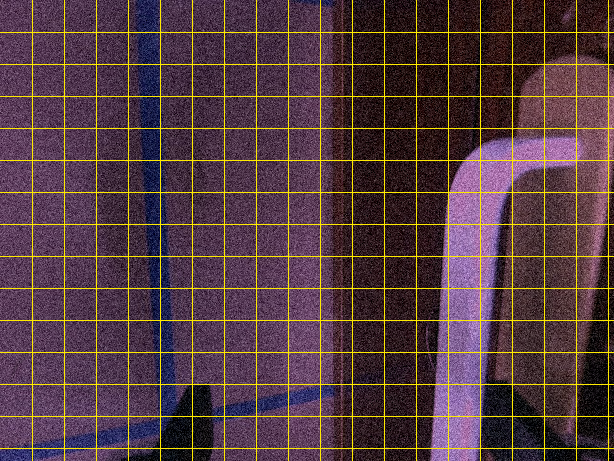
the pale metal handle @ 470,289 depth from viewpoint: 11.5 cm
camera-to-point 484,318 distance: 11.6 cm
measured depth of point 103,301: 23.3 cm
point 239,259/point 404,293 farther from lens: point 239,259
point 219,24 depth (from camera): 22.6 cm
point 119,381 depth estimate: 24.5 cm
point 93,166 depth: 21.8 cm
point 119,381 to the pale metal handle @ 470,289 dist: 20.7 cm
